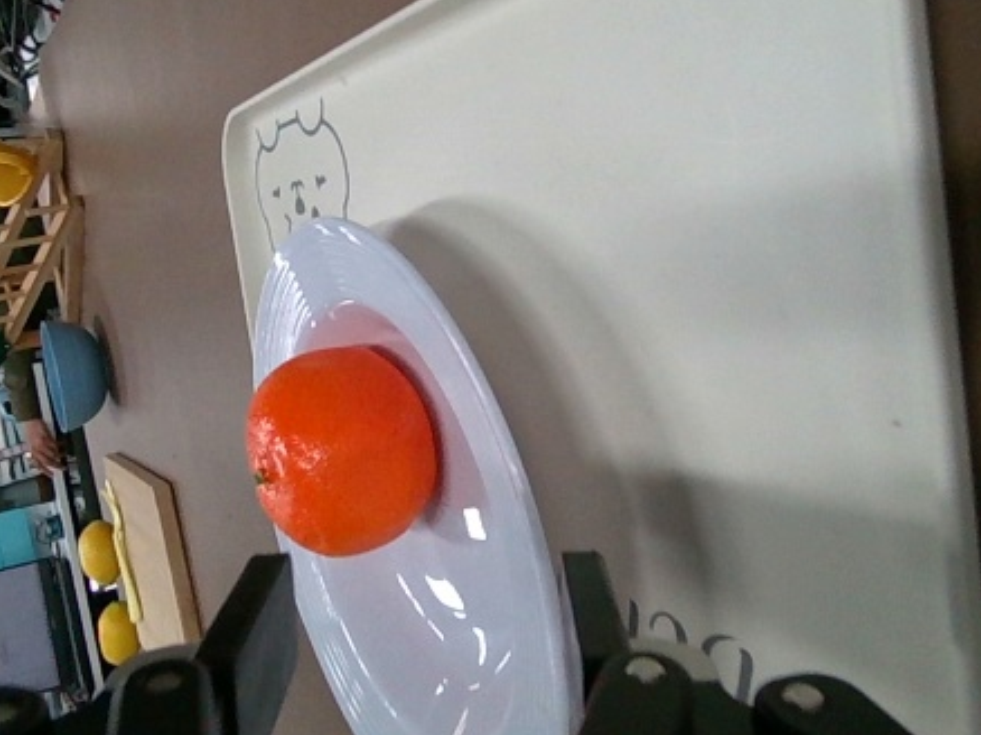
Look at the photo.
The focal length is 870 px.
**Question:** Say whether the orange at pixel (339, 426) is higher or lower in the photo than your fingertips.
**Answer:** higher

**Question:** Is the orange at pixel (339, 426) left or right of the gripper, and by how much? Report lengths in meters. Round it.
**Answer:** 0.04 left

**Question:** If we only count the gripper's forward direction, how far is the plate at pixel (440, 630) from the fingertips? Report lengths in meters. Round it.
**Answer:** 0.17

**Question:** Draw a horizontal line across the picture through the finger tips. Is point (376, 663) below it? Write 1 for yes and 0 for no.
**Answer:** 1

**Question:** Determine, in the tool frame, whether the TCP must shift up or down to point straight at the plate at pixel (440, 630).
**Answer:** down

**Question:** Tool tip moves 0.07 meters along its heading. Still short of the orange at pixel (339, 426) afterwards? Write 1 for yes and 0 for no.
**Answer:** 1

